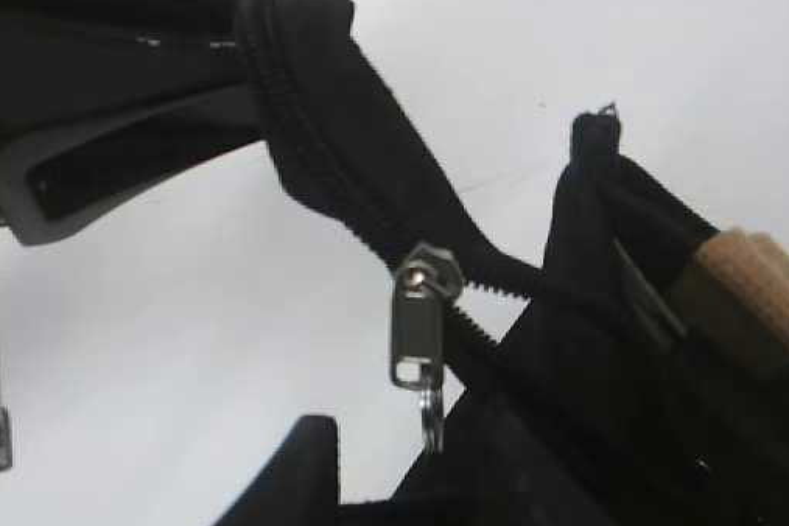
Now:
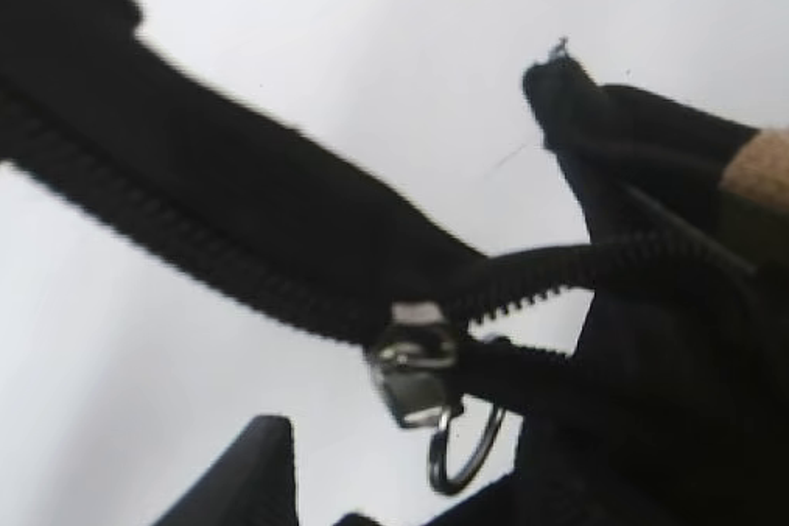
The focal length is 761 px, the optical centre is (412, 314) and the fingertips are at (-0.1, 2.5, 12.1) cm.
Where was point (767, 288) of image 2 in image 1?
[690, 352]
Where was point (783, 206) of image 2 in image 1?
[734, 284]
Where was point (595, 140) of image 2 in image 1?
[614, 185]
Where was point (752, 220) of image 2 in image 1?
[705, 289]
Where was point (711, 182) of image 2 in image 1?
[689, 250]
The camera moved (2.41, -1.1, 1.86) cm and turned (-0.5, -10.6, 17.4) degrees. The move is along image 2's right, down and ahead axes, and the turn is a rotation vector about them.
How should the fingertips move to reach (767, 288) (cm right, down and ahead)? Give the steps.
In image 1: (690, 352)
Lens distortion: small
Without the rotation = (690, 352) rotated by (0.5, 10.6, -17.4) degrees = (859, 233)
Parallax in x = 859 - 767 = 92 px
Pixels from centre = 859 - 412 = 447 px
Depth = (focal length * move right - pixels from centre * move ahead) / parallax = (761 * 2.41 - 447 * 1.86) / 92 = (1834.01 - 831.42) / 92 = 1002.59 / 92 = 10.9 cm
Right of the camera = (x - centre x) * depth / focal length = (767 - 412) * 10.9 / 761 = 5.1 cm
Down from the camera = (y - centre y) * depth / focal length = (288 - 314) * 10.9 / 761 = -0.4 cm
Offset = (right, down, depth) - fingertips = (5.1, -0.4, 10.9) - (-0.1, 2.5, 12.1) = (5.2, -2.9, -1.2) cm
Between the fingers? no
